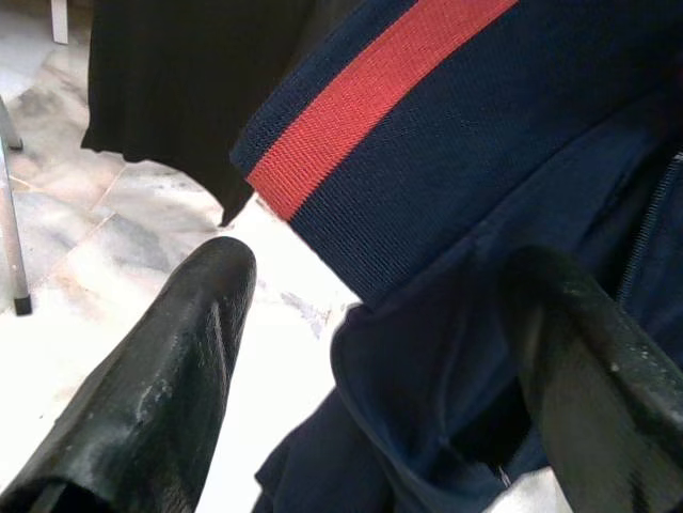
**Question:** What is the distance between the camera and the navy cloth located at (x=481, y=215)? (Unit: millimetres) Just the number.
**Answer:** 99

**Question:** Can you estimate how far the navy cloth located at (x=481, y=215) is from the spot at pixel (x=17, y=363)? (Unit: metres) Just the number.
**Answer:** 0.787

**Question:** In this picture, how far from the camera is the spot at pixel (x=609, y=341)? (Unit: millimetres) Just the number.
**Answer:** 66

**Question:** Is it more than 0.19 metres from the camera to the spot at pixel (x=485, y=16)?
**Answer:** No

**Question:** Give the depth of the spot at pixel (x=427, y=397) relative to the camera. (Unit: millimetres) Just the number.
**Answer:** 117

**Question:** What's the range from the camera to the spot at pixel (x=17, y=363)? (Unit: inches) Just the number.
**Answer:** 25.8

